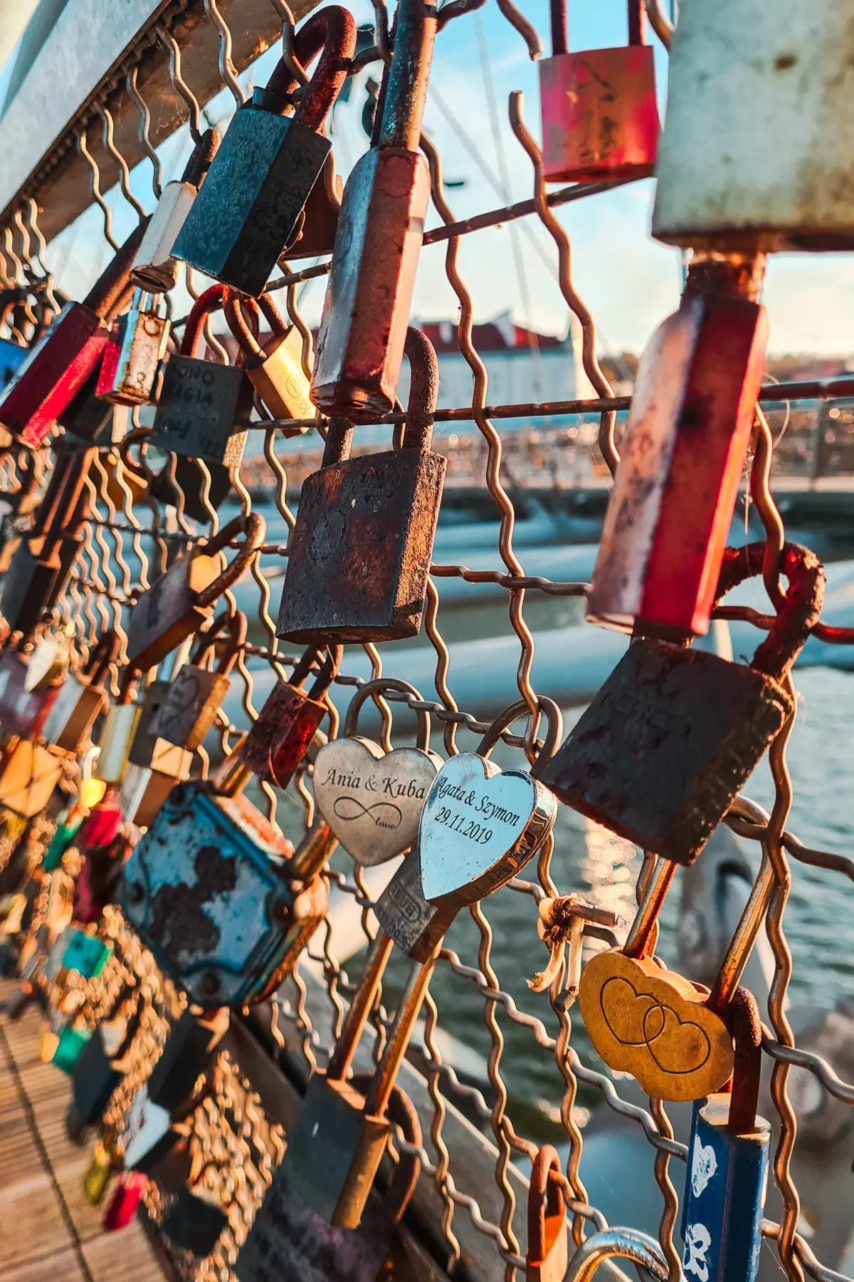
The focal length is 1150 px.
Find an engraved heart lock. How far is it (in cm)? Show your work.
Pixel: (483, 818)
Edges: (439, 900), (547, 700)
Size in the image = √((547 - 439)² + (900 - 700)²) = 227 px
True size ≈ 4.5 cm
Depth = focal length · true size / size in the image = 1150 · 4.5 / 227 = 22.8 cm
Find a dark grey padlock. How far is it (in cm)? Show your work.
Pixel: (685, 723)
Edges: (601, 823), (818, 562)
Size in the image = √((818 - 601)² + (823 - 562)²) = 339 px
True size ≈ 5.0 cm
Depth = focal length · true size / size in the image = 1150 · 5.0 / 339 = 17.0 cm
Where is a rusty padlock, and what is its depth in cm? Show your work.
Pixel: (682, 454)
Edges: (640, 627), (732, 258)
Size in the image = √((732 - 640)² + (627 - 258)²) = 380 px
True size ≈ 5.2 cm
Depth = focal length · true size / size in the image = 1150 · 5.2 / 380 = 15.7 cm
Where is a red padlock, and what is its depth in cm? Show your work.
Pixel: (288, 721)
Edges: (259, 778), (329, 647)
Size in the image = √((329 - 259)² + (778 - 647)²) = 149 px
True size ≈ 3.9 cm
Depth = focal length · true size / size in the image = 1150 · 3.9 / 149 = 30.1 cm
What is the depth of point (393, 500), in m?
0.23
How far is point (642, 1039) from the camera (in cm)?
19.9
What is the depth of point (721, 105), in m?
0.14
